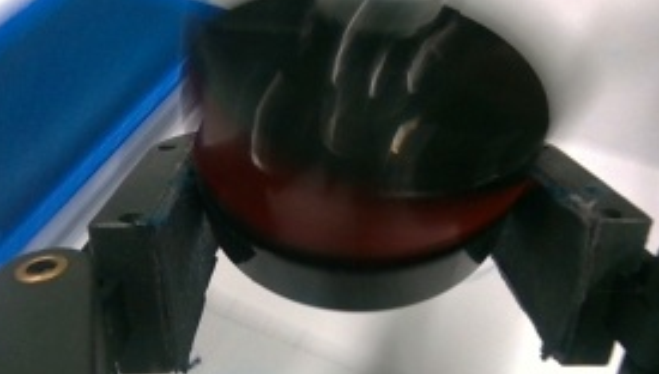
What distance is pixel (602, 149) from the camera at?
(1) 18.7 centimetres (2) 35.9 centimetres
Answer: (1) 18.7 centimetres
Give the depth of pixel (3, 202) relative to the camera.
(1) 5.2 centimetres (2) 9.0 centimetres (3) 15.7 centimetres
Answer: (3) 15.7 centimetres
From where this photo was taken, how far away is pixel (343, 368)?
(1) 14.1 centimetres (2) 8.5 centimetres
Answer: (1) 14.1 centimetres
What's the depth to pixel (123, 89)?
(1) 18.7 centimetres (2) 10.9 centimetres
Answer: (1) 18.7 centimetres
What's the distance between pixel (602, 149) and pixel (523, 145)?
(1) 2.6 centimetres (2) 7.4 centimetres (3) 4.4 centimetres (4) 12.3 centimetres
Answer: (4) 12.3 centimetres
